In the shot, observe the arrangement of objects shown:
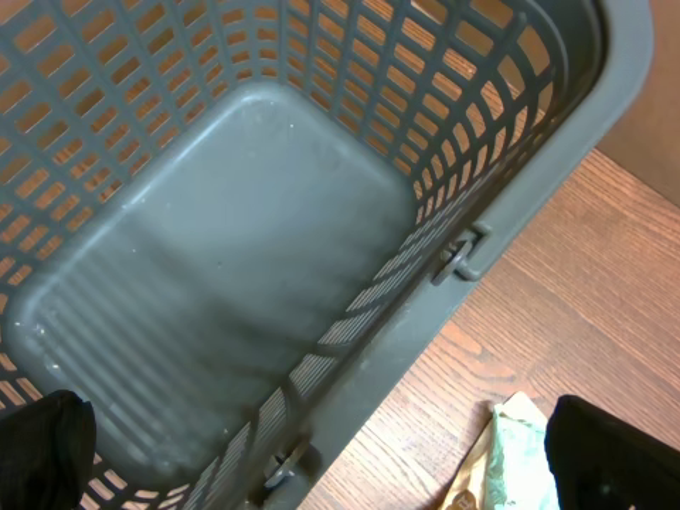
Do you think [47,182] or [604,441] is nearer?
[604,441]

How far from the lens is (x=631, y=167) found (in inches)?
20.24

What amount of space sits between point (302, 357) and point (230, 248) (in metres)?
0.122

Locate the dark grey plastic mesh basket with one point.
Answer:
[225, 285]

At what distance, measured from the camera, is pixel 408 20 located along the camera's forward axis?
1.057ft

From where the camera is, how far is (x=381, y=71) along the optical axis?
0.357m

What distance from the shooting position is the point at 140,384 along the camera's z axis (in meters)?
0.391

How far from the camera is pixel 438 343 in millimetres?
449

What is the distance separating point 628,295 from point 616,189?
11.5 cm

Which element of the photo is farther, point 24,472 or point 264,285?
point 264,285

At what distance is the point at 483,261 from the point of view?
16.4 cm

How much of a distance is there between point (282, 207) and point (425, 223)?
0.455ft

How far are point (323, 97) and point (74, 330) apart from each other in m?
0.316

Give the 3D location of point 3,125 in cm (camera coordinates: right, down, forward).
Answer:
(-21.7, -8.3, 28.0)

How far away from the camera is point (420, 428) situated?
0.428 meters

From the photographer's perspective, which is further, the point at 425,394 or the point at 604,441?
the point at 425,394

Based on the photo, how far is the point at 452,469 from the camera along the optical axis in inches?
16.57

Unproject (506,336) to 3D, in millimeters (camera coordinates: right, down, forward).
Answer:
(161, 79, 457)
